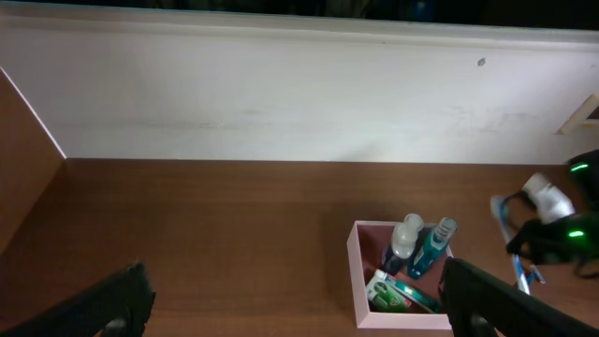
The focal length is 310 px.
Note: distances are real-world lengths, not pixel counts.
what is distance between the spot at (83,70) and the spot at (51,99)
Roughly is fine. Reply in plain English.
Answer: Looks like 13 centimetres.
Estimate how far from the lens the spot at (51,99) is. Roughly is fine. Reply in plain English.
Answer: Looks like 71 centimetres.
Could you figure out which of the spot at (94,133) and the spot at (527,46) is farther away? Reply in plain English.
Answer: The spot at (94,133) lies farther out.
